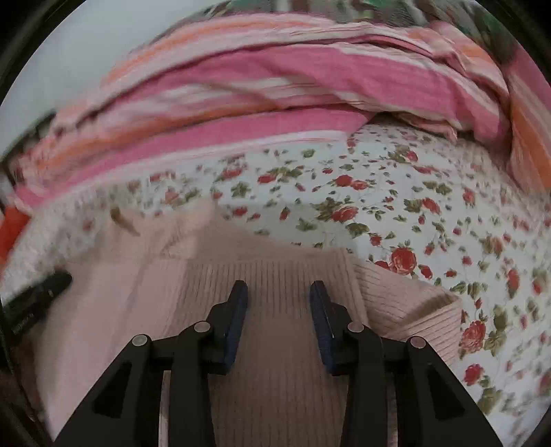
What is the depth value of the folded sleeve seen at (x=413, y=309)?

about 9.9 cm

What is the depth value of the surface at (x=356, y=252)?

about 13.5 cm

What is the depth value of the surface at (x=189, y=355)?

about 6.2 cm

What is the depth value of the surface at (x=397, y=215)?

about 15.4 cm

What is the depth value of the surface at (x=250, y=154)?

about 24.5 cm

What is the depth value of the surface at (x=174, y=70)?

about 22.6 cm

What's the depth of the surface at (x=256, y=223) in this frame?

about 17.1 cm

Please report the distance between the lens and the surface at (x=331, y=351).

about 7.1 cm

